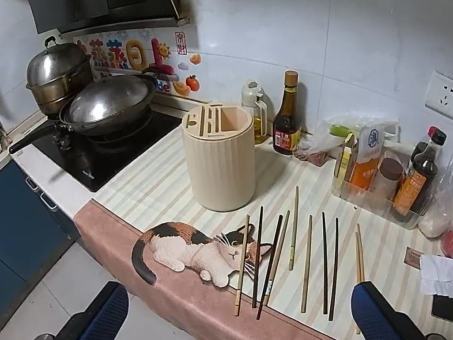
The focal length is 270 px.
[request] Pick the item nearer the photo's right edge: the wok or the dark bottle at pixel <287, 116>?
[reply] the dark bottle
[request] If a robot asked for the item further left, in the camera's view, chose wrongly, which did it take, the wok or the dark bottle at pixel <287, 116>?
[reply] the dark bottle
